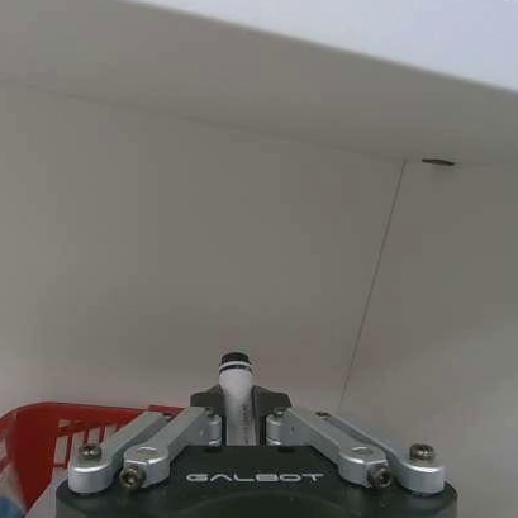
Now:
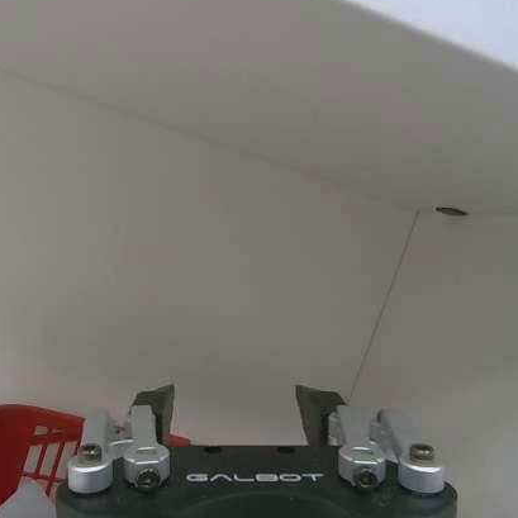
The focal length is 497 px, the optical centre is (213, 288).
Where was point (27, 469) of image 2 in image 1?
[57, 460]
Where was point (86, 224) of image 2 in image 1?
[76, 220]
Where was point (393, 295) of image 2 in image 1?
[387, 248]
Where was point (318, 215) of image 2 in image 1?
[305, 179]
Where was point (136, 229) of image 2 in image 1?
[126, 218]
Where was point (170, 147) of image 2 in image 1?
[148, 130]
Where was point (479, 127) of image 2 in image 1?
[458, 108]
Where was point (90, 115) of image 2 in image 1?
[63, 109]
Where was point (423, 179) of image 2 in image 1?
[407, 141]
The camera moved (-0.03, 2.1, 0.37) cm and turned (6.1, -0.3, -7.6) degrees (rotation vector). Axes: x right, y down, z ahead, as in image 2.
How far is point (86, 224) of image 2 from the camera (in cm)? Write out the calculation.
Same point in image 1: (76, 220)
Lens distortion: small
With the camera's turn undone = (76, 220) rotated by (-6.1, 0.3, 7.6) degrees = (87, 256)
Disparity in y = 256 - 224 = 32 px
Pixels from centre = 256 - 288 = -32 px
Depth = (focal length * move down - pixels from centre * move ahead) / disparity = (497 * 2.1 - (-32) * 0.37) / 32 = (1043.7 - (-11.84)) / 32 = 1055.54 / 32 = 33.0 cm
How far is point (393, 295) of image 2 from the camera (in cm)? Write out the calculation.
Same point in image 1: (387, 248)
Lens distortion: small
With the camera's turn undone = (387, 248) rotated by (-6.1, 0.3, 7.6) degrees = (390, 324)
Disparity in y = 324 - 295 = 29 px
Pixels from centre = 324 - 288 = 36 px
Depth = (focal length * move down - pixels from centre * move ahead) / disparity = (497 * 2.1 - 36 * 0.37) / 29 = (1043.7 - 13.32) / 29 = 1030.38 / 29 = 35.5 cm
